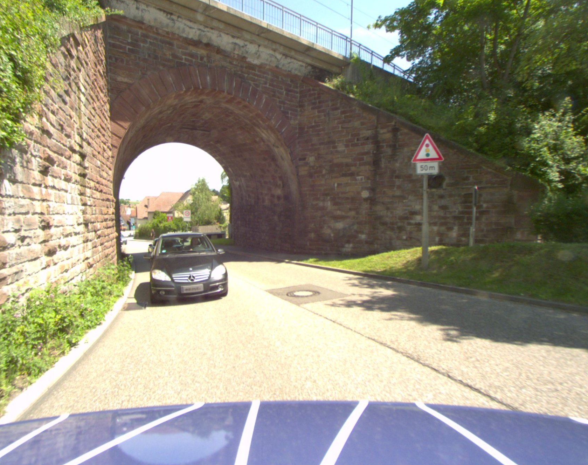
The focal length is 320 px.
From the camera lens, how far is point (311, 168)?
1481 centimetres

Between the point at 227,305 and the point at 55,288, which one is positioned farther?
the point at 227,305

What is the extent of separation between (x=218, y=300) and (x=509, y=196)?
414 inches

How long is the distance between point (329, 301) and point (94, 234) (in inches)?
233

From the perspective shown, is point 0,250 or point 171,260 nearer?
point 0,250

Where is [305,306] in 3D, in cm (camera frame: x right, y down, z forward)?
(21, 162, 704)

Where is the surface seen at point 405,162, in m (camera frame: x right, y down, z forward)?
(4.25, -2.74, 13.17)

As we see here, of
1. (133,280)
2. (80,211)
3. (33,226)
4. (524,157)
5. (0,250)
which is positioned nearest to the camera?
(0,250)

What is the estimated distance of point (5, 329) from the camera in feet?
10.1

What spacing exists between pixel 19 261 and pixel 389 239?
12.3m

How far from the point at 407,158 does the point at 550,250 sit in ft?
19.7

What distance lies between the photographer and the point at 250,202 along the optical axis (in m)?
20.8

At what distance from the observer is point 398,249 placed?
44.1ft

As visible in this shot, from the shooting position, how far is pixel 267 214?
60.4ft

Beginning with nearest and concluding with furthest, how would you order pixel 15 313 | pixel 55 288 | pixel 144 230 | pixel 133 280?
pixel 15 313 → pixel 55 288 → pixel 133 280 → pixel 144 230

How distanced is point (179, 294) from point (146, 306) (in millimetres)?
1235

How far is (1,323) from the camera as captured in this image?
115 inches

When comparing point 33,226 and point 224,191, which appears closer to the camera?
point 33,226

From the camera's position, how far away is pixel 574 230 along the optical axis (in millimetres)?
8002

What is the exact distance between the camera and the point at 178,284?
6507 millimetres

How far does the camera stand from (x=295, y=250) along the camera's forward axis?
15587 millimetres

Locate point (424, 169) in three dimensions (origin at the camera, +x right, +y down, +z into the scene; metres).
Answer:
(3.36, -1.66, 8.95)

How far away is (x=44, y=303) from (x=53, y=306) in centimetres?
128
